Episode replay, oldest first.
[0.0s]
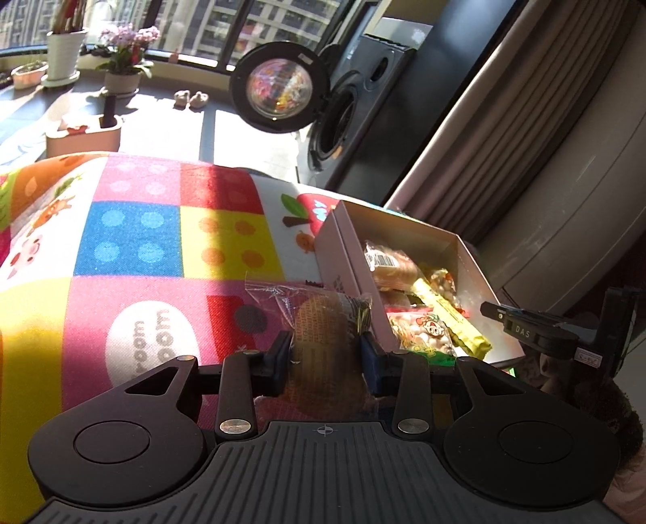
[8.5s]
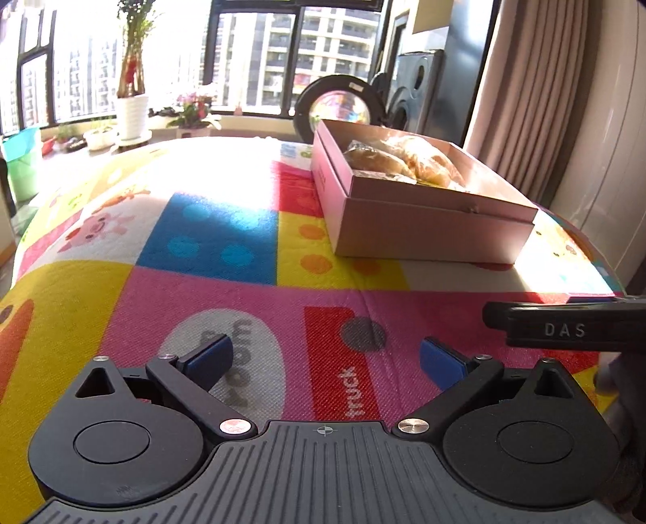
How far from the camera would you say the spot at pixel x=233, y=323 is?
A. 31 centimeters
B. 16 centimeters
B
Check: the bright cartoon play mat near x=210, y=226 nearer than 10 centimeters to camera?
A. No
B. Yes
A
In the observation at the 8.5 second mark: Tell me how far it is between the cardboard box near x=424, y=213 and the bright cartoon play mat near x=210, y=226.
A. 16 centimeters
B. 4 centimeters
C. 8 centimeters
A
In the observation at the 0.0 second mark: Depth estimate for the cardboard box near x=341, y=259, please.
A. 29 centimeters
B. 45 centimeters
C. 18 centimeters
A
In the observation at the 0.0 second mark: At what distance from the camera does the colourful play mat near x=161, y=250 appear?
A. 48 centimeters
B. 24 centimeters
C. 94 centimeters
B
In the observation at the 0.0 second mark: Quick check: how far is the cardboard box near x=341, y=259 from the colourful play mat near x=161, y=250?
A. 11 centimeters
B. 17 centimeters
B
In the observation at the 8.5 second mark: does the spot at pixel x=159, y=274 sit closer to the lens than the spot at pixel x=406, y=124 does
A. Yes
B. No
A
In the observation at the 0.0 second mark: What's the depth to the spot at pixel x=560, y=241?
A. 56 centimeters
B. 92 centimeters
A
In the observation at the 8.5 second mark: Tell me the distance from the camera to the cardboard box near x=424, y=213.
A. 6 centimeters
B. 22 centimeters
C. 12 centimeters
B
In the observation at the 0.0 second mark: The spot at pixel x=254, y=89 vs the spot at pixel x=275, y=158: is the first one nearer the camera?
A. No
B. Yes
B
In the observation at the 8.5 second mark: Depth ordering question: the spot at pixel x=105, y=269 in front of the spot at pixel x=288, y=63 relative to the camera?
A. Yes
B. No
A
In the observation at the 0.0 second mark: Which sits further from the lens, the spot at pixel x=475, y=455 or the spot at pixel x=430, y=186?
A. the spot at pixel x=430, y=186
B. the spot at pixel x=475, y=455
A
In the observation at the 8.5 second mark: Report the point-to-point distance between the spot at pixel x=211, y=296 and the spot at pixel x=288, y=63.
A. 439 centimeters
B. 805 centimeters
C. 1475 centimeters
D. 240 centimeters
D
